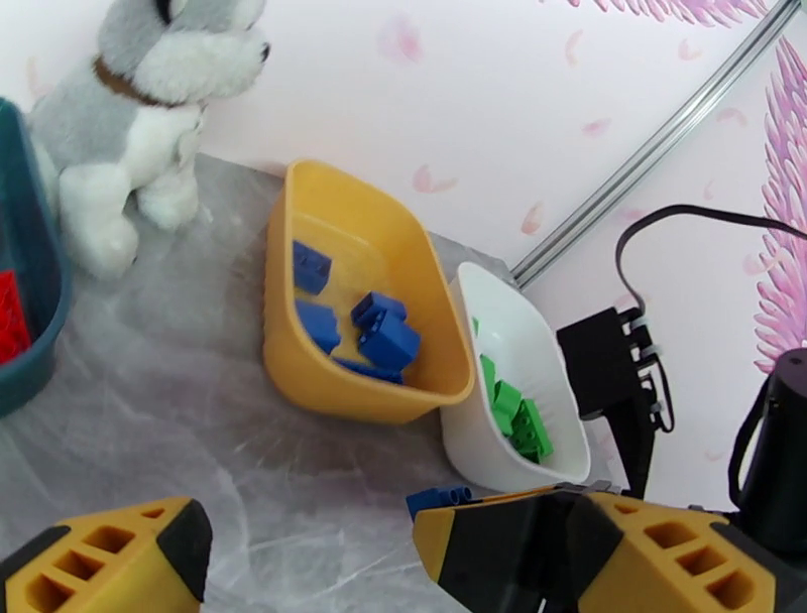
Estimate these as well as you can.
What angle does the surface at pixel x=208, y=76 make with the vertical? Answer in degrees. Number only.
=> 6
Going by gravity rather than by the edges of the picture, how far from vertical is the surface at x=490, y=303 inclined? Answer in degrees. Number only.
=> 10
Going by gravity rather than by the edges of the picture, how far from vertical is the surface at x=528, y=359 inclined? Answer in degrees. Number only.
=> 10
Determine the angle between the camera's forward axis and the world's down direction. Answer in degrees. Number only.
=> 58
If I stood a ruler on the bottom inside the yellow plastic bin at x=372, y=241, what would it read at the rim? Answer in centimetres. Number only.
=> 6.2
